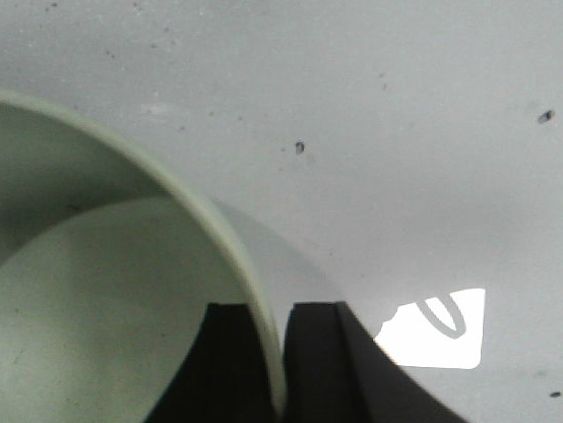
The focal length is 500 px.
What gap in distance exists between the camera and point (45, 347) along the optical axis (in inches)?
6.14

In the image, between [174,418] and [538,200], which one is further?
[538,200]

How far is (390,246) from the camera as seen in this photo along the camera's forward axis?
5.91 inches

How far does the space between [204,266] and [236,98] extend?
51 millimetres

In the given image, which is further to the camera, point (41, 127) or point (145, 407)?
point (145, 407)

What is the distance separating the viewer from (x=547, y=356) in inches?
5.95

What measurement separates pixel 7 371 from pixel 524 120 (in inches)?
6.72

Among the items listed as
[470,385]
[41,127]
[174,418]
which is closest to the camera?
[174,418]

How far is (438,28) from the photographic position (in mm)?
139

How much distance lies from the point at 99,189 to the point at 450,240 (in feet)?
0.341

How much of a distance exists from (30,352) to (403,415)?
0.413ft

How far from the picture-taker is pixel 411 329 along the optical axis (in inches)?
6.04

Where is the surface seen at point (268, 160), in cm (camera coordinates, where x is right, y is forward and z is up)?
(-0.4, 14.9, 1.5)

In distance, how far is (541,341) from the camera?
0.150 m

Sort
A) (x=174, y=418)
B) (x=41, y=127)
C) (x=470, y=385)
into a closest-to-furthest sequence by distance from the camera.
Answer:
(x=174, y=418) → (x=41, y=127) → (x=470, y=385)

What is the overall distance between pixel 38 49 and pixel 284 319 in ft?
0.364

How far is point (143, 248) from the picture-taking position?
0.150 meters

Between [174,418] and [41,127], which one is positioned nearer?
[174,418]

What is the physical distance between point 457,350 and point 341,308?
0.062 metres

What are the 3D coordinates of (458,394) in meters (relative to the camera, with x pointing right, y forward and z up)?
(0.054, 0.155, -0.055)

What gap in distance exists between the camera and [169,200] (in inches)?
5.79

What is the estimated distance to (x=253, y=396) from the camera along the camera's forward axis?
0.083 metres

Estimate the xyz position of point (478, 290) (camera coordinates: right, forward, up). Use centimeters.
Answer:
(5.8, 15.0, -2.3)
